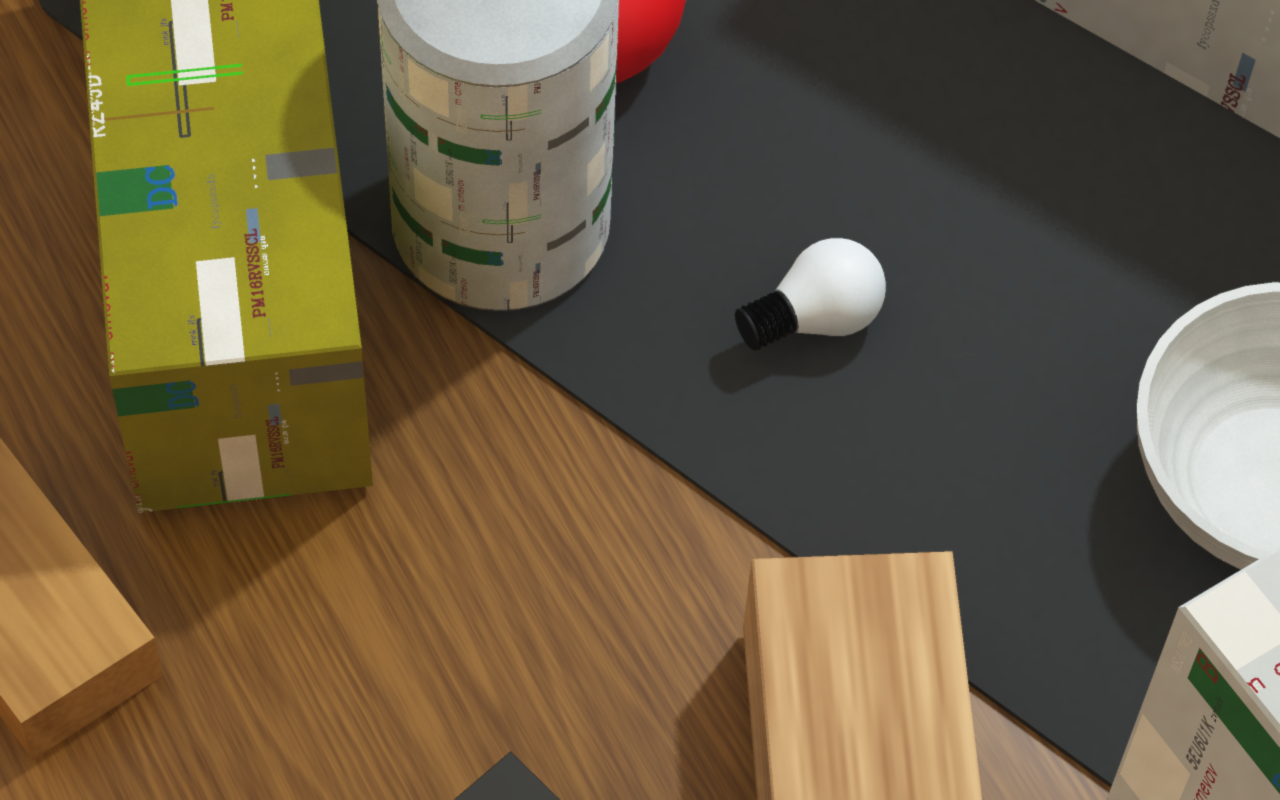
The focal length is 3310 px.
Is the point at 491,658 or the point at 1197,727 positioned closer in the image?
the point at 1197,727

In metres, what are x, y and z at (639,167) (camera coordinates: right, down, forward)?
(0.000, -0.071, 1.017)

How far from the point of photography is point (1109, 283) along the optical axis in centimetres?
100.1

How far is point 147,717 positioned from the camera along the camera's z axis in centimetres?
92.1

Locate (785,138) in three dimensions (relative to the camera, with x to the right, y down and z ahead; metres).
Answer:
(0.045, -0.081, 1.025)

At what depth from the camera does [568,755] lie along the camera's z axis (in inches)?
36.19

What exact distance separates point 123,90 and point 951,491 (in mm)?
264

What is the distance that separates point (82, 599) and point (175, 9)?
171mm

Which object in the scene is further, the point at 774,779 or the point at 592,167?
the point at 592,167

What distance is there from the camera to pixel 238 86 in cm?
93.3

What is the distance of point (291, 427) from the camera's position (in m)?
0.922

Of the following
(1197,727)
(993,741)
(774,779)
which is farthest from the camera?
(993,741)

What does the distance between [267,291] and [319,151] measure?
0.157 feet

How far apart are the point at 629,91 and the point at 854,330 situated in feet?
0.378

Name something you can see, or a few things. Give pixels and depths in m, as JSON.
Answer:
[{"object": "bulb", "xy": [818, 295], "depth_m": 0.967}]

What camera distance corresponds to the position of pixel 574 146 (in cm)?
92.5

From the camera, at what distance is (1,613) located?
91.0cm

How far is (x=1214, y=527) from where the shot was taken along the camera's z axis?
0.916 m
